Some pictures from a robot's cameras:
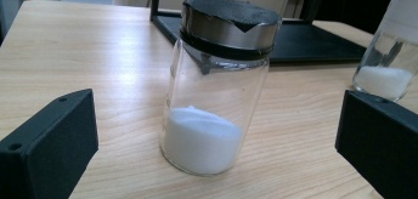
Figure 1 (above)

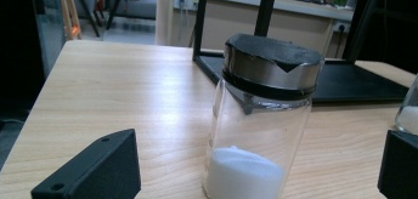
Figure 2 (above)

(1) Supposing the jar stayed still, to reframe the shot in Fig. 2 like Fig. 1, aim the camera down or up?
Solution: down
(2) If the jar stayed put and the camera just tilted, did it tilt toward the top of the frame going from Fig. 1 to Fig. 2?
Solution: yes
